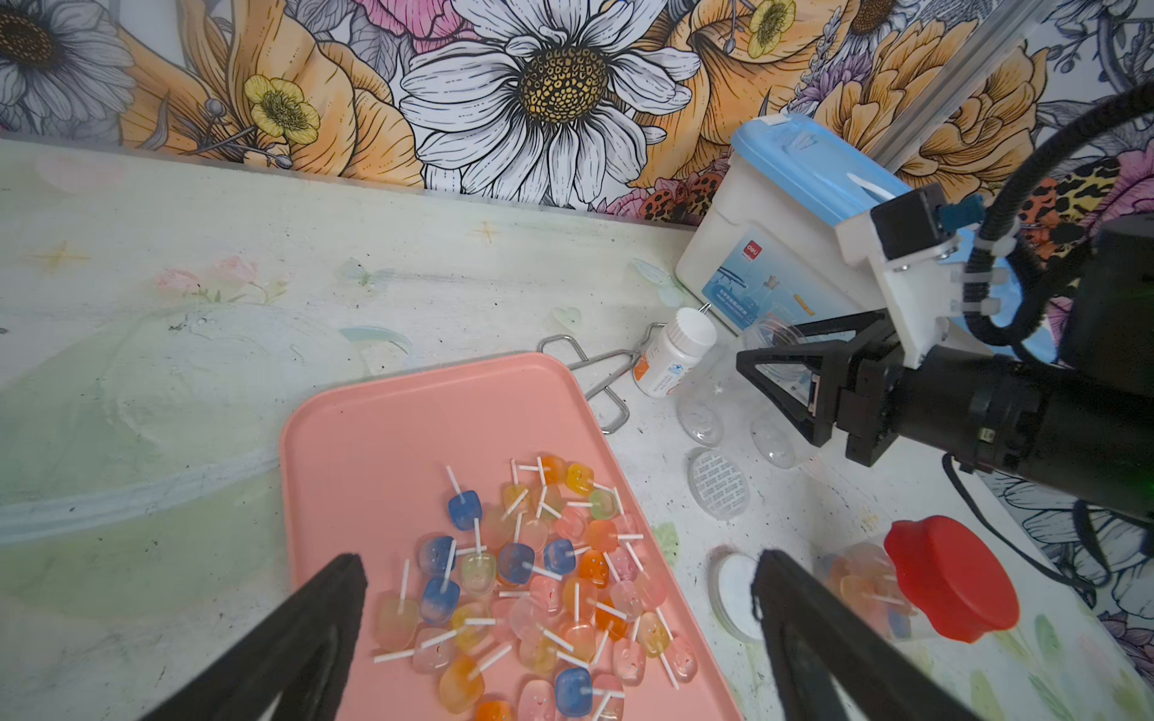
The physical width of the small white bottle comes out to 4.1cm.
